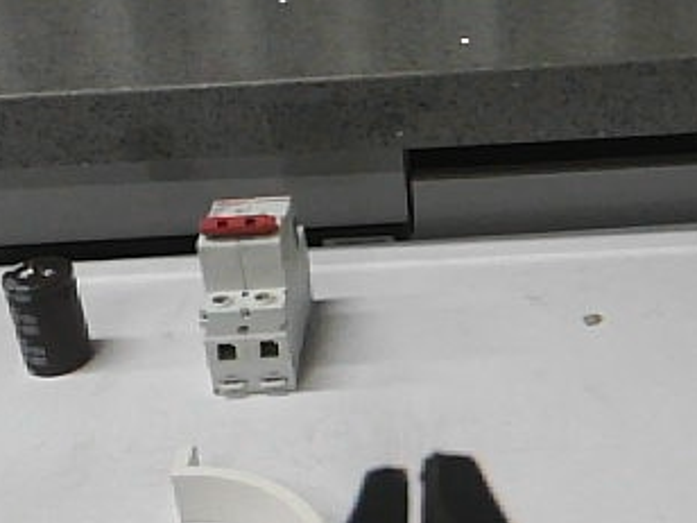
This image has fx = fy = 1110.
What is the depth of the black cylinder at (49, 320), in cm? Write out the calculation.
Physical size ≈ 5.3 cm
Edge pixels: (32, 259), (64, 372)
Size in the image = sqrt((64 - 32)^2 + (372 - 259)^2) = 117 px
Depth = focal length * physical size / size in the image = 1110 * 5.3 / 117 = 50.3 cm
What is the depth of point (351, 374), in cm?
48.5
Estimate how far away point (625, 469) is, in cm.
41.2
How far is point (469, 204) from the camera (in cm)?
59.3
